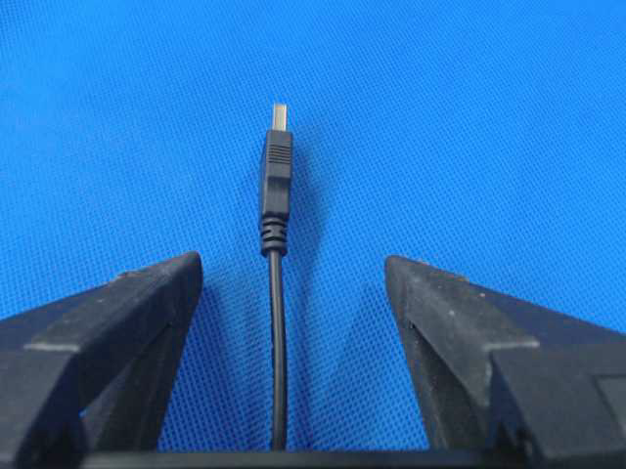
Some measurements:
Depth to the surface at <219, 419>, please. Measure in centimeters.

15 cm

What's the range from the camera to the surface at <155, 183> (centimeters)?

18 cm

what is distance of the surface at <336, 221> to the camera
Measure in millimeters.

176 mm

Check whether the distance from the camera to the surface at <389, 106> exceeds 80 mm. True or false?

true

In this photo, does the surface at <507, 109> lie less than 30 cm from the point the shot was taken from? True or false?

true

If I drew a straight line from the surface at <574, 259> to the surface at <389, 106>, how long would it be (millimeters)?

71 mm

